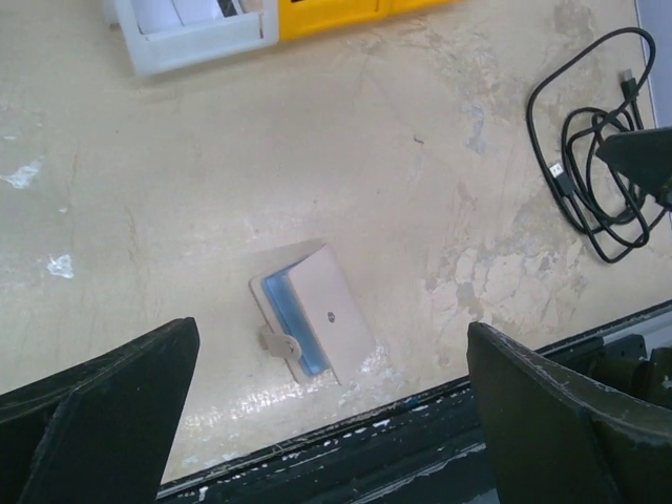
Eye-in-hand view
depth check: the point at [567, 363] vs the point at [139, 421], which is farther the point at [567, 363]
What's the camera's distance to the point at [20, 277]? 326mm
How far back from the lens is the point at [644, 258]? 619mm
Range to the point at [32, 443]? 72mm
